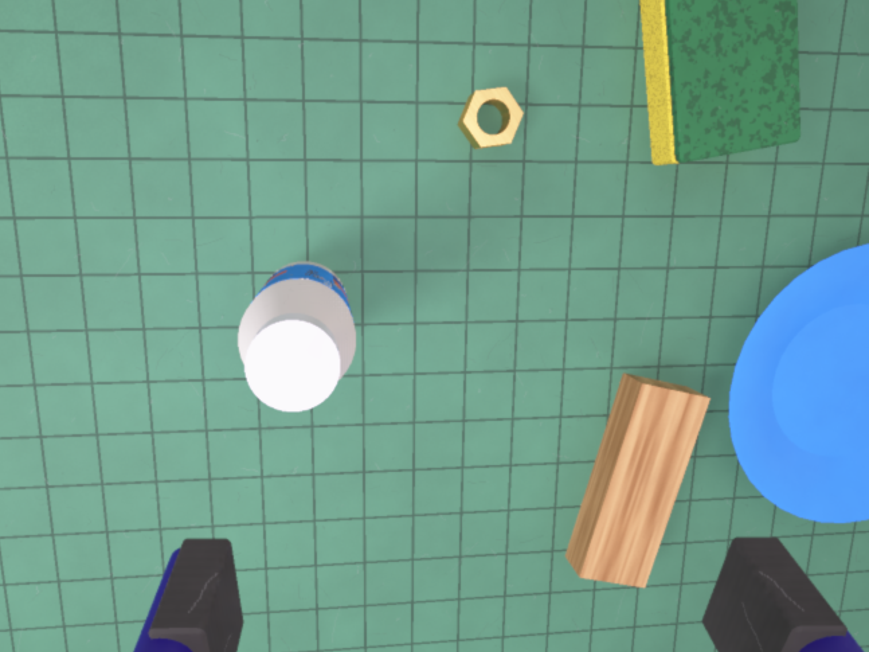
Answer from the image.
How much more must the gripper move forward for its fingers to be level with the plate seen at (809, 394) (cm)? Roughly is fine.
Roughly 21 cm.
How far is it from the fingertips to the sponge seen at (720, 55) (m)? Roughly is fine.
Roughly 0.28 m.
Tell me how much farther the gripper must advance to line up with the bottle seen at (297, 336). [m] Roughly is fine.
Roughly 0.09 m.
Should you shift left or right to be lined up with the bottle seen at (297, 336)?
Left.
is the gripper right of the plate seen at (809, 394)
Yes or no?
No.
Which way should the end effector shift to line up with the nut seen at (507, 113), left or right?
Right.
